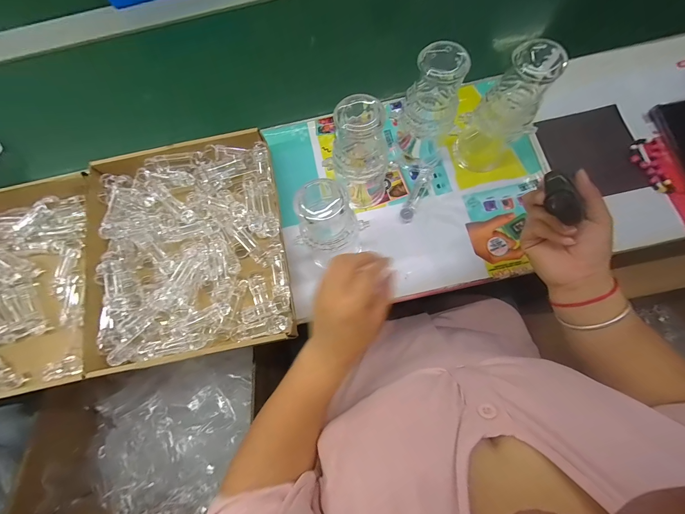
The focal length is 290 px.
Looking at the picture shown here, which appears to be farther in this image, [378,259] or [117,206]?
[117,206]

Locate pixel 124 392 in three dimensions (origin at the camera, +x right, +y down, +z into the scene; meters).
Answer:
(-0.480, 0.300, 0.650)

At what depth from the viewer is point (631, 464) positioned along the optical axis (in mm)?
200

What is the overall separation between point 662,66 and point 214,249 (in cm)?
81.4

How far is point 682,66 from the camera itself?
47.9 cm

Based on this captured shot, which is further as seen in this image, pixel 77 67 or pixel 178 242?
pixel 77 67

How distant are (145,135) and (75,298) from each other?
0.371 m

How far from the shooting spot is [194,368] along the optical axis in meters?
0.663

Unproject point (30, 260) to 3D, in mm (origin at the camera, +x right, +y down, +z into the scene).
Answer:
(-492, 5, 464)

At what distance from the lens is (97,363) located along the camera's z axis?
0.394 m

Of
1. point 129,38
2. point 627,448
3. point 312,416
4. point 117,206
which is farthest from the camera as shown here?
point 129,38

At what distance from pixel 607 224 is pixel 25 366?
2.575 feet

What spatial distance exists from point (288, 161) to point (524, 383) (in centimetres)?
44.6

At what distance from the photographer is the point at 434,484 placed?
0.712 feet

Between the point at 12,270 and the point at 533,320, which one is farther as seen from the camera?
the point at 533,320

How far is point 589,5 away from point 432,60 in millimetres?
851

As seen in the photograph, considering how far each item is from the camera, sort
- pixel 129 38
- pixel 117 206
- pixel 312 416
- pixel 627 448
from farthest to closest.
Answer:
pixel 129 38, pixel 117 206, pixel 312 416, pixel 627 448

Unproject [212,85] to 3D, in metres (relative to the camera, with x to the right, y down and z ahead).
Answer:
(-0.274, -0.361, 0.619)

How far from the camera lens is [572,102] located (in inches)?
29.03

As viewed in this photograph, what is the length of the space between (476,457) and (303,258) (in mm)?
315

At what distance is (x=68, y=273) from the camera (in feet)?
1.479

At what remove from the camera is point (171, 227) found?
442mm

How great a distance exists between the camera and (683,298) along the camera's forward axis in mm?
626
